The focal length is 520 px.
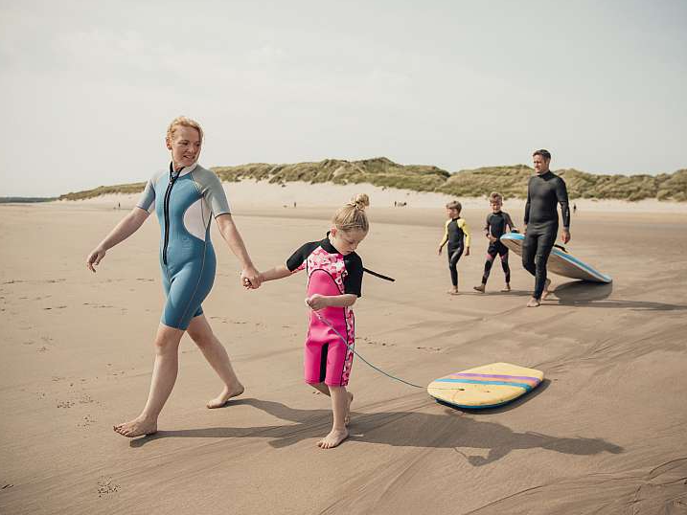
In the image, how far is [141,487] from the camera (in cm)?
307

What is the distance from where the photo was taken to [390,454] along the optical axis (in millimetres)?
3483

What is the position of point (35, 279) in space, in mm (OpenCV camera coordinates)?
(-5302, 389, 9053)

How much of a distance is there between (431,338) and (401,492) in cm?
334

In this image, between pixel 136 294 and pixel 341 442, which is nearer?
pixel 341 442

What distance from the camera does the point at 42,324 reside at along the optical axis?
6.36 metres

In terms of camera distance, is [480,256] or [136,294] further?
[480,256]

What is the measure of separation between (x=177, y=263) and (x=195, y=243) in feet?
0.62

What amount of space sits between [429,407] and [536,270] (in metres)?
4.67

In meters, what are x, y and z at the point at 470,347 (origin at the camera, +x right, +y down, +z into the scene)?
(1.47, 1.04, 5.92)

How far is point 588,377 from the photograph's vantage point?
15.9ft

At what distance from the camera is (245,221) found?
26.8 metres

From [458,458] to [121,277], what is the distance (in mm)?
7902

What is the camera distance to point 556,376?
490 cm

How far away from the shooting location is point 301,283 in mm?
9586

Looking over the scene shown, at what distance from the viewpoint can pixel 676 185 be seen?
4145cm

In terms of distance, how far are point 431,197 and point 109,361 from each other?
155 feet

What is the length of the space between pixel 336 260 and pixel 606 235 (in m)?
19.4

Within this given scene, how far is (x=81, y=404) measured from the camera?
4227mm

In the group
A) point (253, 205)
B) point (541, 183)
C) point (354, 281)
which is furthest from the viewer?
point (253, 205)

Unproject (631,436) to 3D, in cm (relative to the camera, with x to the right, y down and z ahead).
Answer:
(206, 128, 363)

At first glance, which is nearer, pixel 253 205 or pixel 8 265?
pixel 8 265

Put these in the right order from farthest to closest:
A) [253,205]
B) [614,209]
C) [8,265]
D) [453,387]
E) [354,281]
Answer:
[253,205], [614,209], [8,265], [453,387], [354,281]
